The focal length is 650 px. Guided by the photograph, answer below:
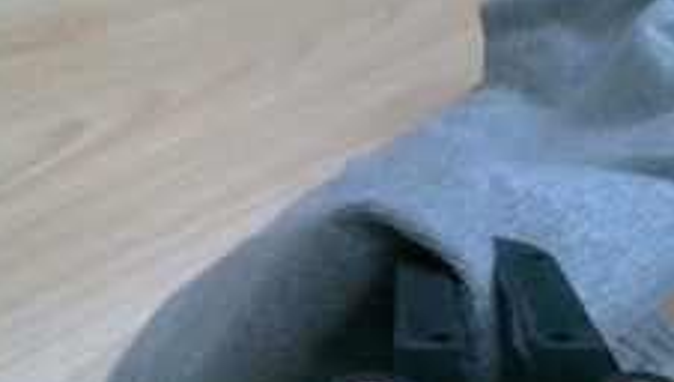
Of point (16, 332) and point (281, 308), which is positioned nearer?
point (281, 308)

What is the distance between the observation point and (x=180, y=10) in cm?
33.9

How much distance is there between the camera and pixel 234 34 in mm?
332

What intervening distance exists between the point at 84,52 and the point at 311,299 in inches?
9.30

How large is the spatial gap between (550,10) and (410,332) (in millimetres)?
190

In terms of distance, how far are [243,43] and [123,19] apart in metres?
0.056

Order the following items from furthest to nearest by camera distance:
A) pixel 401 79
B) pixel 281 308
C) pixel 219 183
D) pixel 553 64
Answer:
pixel 401 79 > pixel 219 183 > pixel 553 64 > pixel 281 308

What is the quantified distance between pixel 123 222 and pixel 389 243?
163mm

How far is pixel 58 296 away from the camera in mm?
215

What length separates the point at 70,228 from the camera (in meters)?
0.235

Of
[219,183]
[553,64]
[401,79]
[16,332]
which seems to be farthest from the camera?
[401,79]

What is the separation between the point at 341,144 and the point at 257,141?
36 mm

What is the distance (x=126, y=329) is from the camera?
211 millimetres

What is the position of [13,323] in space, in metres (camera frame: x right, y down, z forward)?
(-0.099, 0.041, 0.207)

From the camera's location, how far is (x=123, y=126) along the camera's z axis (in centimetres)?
27.5

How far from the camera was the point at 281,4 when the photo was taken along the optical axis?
358mm

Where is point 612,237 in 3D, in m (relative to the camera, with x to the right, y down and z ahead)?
(0.054, 0.009, 0.121)

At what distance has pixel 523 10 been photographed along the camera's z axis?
0.240 meters

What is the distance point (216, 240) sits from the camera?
0.241m

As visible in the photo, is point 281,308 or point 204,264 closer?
point 281,308

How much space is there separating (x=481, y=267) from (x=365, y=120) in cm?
21.2

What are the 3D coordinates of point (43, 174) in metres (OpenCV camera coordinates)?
(-0.107, -0.005, 0.251)
